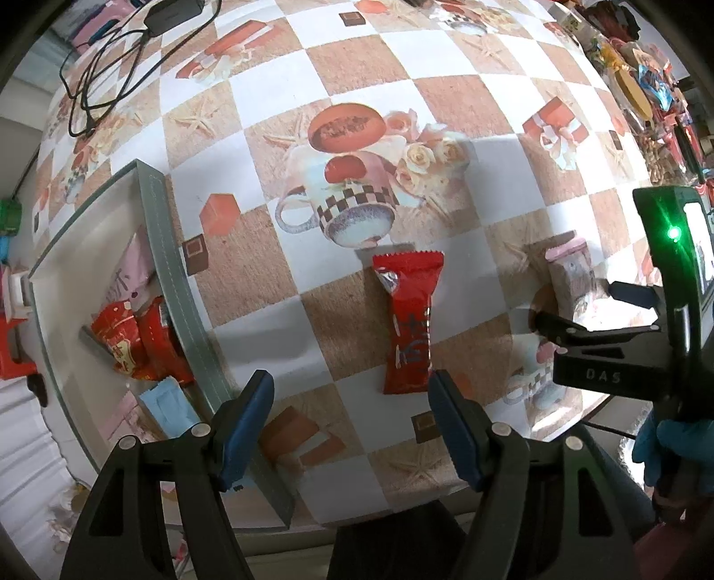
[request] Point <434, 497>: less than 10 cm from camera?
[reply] Nope
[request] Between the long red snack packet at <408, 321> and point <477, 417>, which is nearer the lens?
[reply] point <477, 417>
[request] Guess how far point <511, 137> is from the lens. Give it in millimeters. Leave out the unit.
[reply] 161
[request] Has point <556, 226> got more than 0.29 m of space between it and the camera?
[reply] Nope
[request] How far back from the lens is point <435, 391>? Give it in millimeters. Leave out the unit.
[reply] 102
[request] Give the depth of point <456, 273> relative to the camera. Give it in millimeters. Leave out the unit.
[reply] 173
